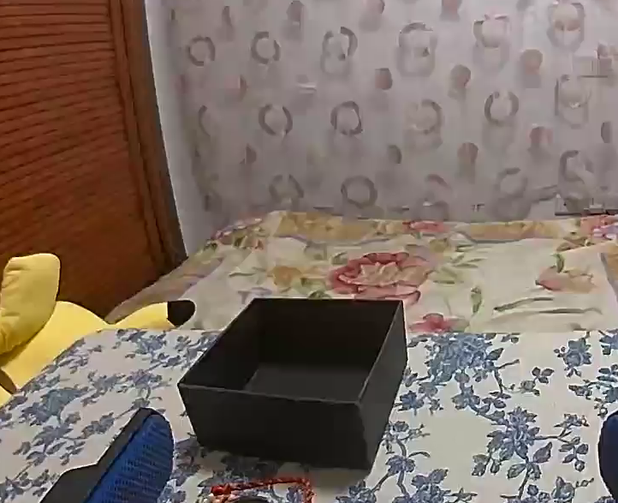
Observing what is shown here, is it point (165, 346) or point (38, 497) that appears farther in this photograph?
point (165, 346)

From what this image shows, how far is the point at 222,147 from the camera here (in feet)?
7.968

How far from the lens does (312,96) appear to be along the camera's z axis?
7.291 feet

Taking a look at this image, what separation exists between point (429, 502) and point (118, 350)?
36.6 centimetres

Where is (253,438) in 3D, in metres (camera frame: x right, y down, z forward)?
(-0.039, 0.122, 0.334)

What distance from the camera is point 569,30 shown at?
5.928 ft

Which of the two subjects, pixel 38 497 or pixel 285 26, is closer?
pixel 38 497

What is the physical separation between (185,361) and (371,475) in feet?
0.775

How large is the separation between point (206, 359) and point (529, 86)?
1991 millimetres

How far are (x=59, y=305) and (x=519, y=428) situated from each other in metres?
0.744

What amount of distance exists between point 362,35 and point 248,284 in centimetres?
130.0

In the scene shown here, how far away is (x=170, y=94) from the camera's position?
94.29 inches

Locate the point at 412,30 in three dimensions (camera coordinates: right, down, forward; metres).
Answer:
(0.401, -0.914, 2.012)

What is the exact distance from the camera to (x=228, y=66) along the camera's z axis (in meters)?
2.278

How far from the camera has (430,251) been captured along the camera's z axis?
4.504ft

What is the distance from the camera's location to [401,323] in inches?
15.14

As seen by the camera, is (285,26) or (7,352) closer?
(7,352)

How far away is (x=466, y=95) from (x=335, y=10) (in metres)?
0.663

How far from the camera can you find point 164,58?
2338mm

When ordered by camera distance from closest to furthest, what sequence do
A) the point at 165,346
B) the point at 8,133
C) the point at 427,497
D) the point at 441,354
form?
1. the point at 427,497
2. the point at 441,354
3. the point at 165,346
4. the point at 8,133

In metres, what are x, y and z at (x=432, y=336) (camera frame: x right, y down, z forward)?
(0.106, 0.073, 0.444)

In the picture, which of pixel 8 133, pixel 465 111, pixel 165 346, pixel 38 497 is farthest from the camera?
pixel 465 111

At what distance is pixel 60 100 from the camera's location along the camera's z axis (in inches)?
45.01
